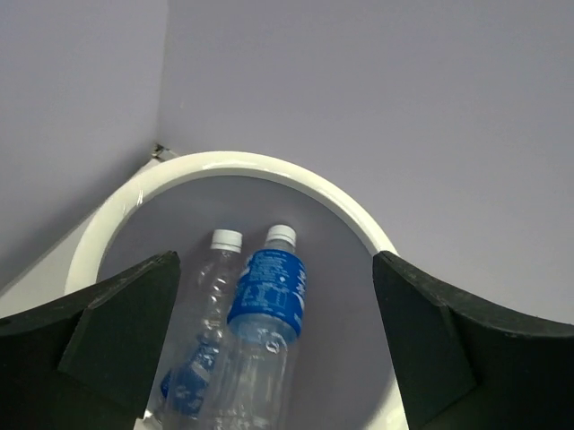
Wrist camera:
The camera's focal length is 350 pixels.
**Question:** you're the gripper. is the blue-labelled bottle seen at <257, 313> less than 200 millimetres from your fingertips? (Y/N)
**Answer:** Y.

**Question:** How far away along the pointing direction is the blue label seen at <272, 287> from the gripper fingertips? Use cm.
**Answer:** 6.2 centimetres.

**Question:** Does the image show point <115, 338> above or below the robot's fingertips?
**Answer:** Below.

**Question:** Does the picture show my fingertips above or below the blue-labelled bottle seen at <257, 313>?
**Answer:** Above.

